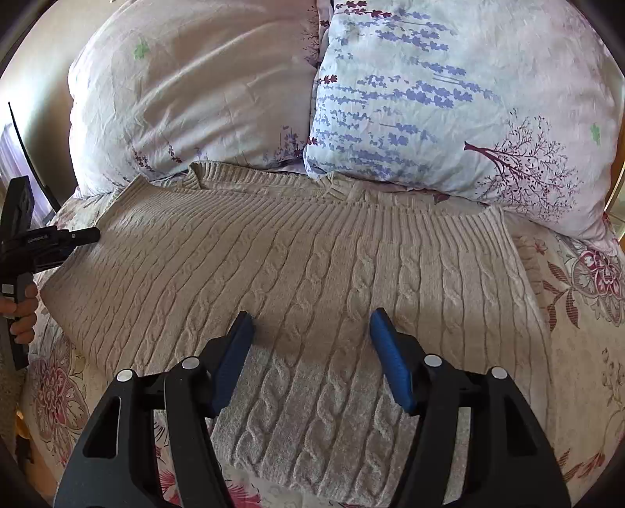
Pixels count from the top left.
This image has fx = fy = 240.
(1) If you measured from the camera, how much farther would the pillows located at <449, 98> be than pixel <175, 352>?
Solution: 30mm.
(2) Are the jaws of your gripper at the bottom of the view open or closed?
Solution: Your gripper's jaws are open, with a wide gap between them.
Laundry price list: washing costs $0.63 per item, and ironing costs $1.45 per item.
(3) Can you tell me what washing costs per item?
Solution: Washing costs $0.63 per item.
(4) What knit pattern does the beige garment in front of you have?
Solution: It has a cable-knit pattern with twisted, braid-like columns.
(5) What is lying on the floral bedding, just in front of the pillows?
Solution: A beige knitted garment
